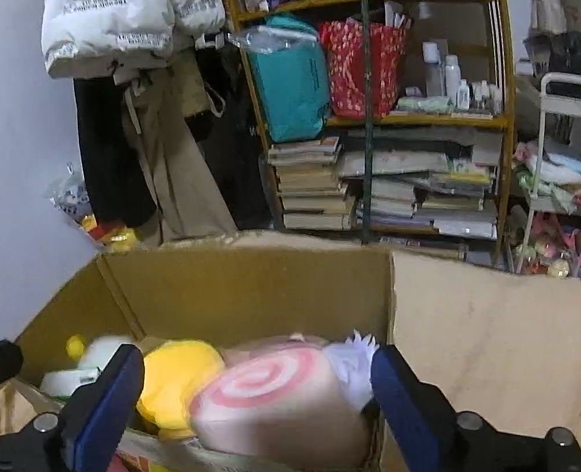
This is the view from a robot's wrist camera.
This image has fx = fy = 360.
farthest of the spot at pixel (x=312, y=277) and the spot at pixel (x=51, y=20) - The spot at pixel (x=51, y=20).
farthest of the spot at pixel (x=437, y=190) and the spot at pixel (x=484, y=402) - The spot at pixel (x=437, y=190).
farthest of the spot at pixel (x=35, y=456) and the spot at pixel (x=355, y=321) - The spot at pixel (x=355, y=321).
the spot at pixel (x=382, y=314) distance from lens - 0.241 m.
